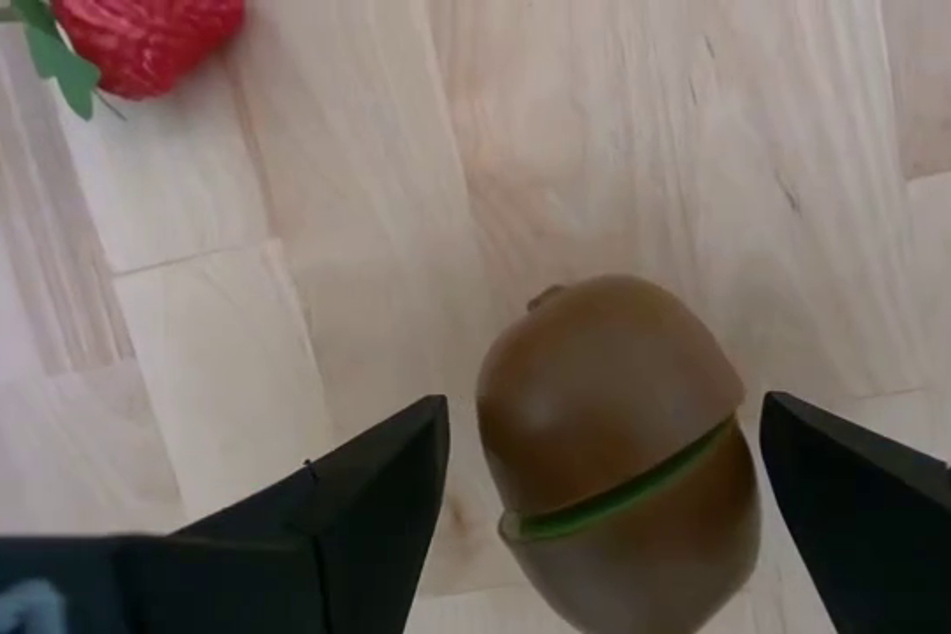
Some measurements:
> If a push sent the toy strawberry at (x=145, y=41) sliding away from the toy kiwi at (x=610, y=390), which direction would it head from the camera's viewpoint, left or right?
Left
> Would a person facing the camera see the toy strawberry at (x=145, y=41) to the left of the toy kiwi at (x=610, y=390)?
No
